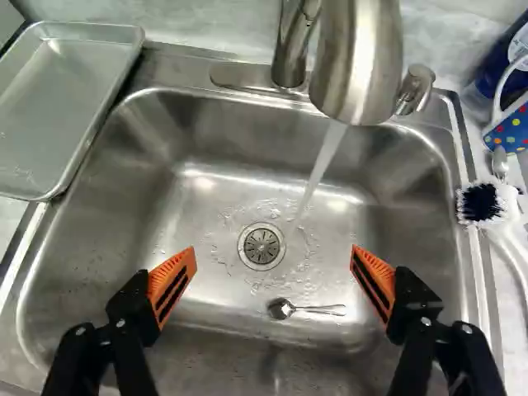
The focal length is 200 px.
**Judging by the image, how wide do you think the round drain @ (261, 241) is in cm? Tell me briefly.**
Around 11.2 cm, I'd say.

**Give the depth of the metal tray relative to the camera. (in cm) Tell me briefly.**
32.8 cm from the camera.

